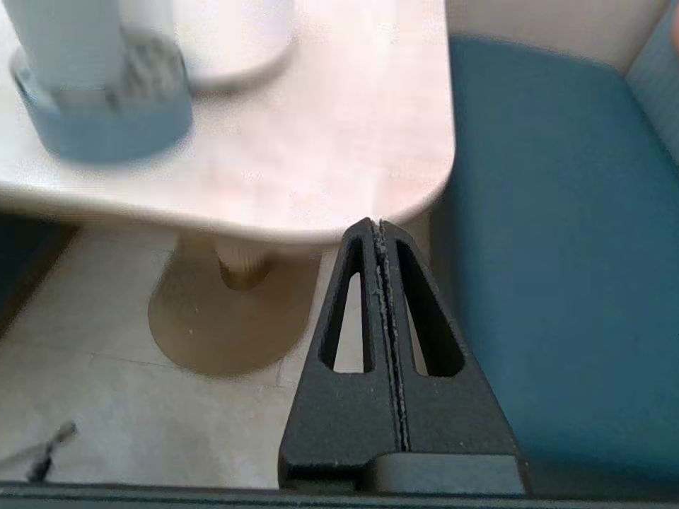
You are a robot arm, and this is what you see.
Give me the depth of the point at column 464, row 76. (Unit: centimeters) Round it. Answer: 109 centimeters.
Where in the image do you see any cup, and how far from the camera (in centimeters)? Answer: column 65, row 39, 29 centimeters
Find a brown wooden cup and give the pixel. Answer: Not in view.
